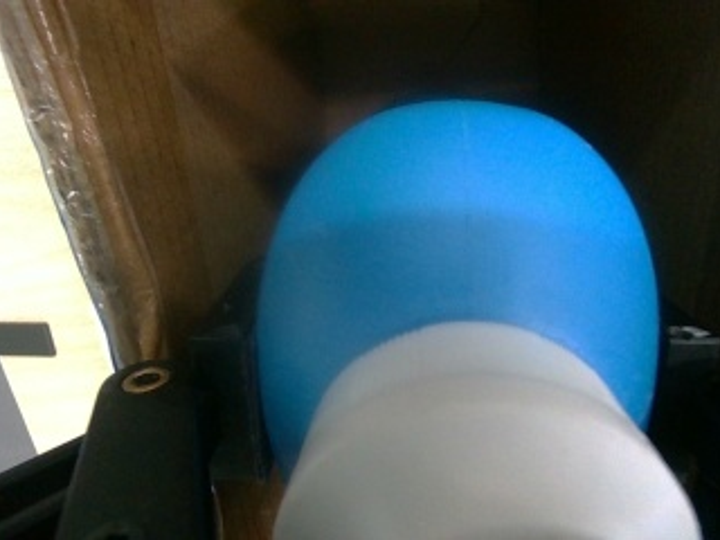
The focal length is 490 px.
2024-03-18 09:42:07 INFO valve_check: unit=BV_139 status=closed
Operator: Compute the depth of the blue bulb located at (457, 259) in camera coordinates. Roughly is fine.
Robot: about 7 cm
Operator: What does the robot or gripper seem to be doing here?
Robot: The gripper seems to be holding an object inside or just above a box-like space.
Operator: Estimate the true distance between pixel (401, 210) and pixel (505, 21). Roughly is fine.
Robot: about 16 cm
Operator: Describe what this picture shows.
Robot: A close-up view shows a rounded blue object with a whitish-grey top between black gripper parts, against a dark brown background.
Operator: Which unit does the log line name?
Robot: BV_139
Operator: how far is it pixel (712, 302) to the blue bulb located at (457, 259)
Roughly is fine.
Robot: about 4 cm
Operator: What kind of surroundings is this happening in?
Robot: It looks like the shadowy inside of a brown box or compartment, with a pale wood-like surface outside it on the left.
